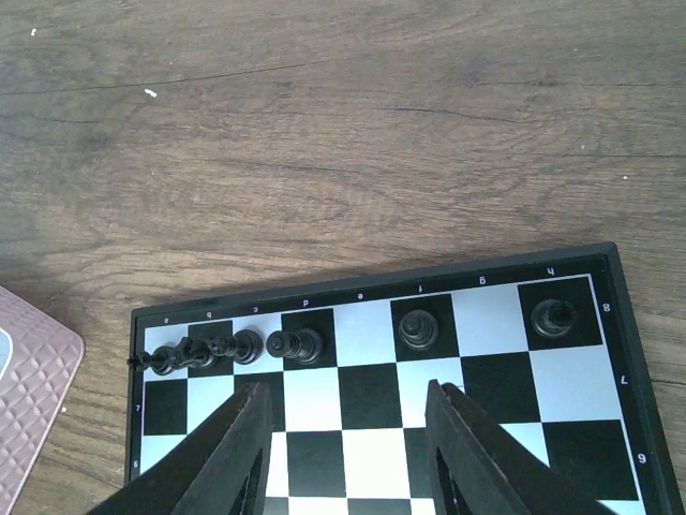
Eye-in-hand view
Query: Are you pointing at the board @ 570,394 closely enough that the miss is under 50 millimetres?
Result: no
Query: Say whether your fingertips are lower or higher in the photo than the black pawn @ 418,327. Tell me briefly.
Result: The fingertips are lower in the photo.
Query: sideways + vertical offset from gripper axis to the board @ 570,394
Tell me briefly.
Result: Move 101 millimetres to the right and 63 millimetres down.
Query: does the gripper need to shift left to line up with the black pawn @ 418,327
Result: no
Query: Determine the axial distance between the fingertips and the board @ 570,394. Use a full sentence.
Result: For the fingertips to be even with the board @ 570,394, the arm must advance 72 millimetres.
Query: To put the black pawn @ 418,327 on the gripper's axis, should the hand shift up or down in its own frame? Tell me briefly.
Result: The gripper should go down.
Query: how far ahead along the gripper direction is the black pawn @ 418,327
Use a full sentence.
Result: The along-axis distance from the fingertips to the black pawn @ 418,327 works out to 101 millimetres.
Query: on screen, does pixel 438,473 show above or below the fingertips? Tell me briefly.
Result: Pixel 438,473 appears below the fingertips in the frame.
